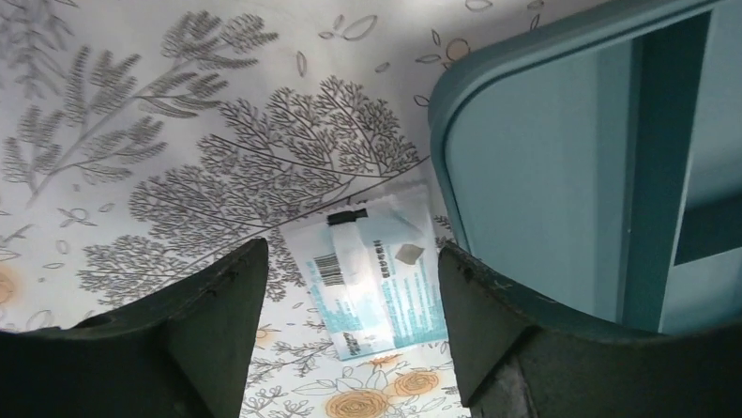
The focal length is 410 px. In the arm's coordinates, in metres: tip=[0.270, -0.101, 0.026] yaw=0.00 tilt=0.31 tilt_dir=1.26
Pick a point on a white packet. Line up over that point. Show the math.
White packet: at (367, 257)
Going straight down, the gripper lands at: (347, 225)
Gap right in the image ≈ 0.008 m
Gap up in the image ≈ -0.017 m
Image right, in the arm's axes = (cos(yaw), sin(yaw)) = (cos(0.00), sin(0.00)) = (1.000, 0.000)
Image up, in the arm's axes = (-sin(yaw), cos(yaw)) = (0.000, 1.000)
Move = gap right × image right + gap up × image up = 0.008 × (1.000, 0.000) + (-0.017) × (0.000, 1.000) = (0.008, -0.017) m
New position = tip + move = (0.270, -0.101) + (0.008, -0.017) = (0.278, -0.118) m
Length of the move = √(0.008² + (-0.017)²) = 0.019 m
Lined up already (within 0.02 m)? 0.019 < 0.02, so yes
